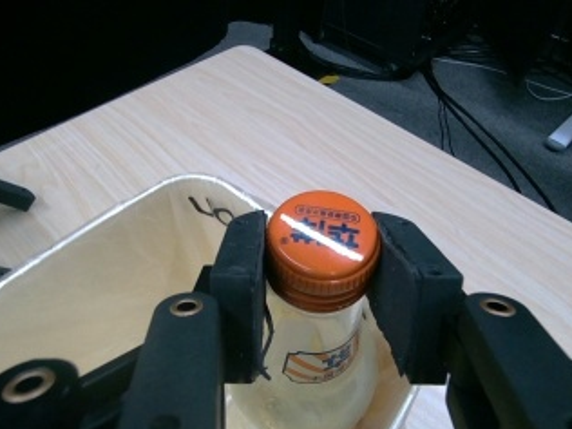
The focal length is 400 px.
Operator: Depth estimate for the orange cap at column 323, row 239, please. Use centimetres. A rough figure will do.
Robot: 9
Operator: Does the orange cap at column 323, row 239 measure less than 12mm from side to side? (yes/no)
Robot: No.
